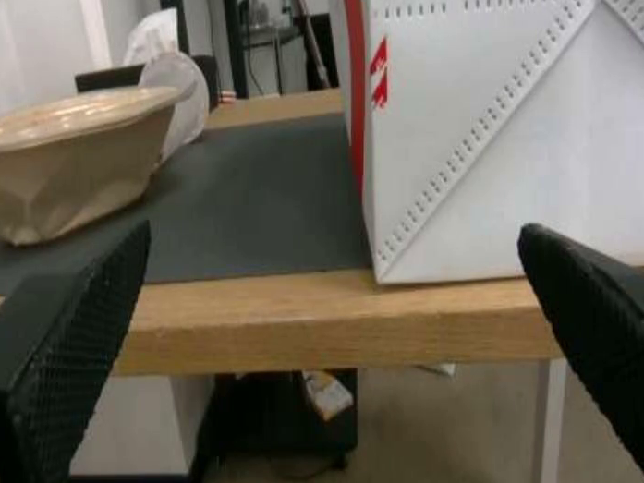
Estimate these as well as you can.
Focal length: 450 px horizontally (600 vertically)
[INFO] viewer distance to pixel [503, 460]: 113.2 centimeters
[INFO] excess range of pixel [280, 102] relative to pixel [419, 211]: 59.9 centimeters
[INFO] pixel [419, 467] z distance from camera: 113.4 centimeters
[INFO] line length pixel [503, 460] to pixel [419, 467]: 20.1 centimeters
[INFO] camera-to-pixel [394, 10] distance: 17.0 centimeters
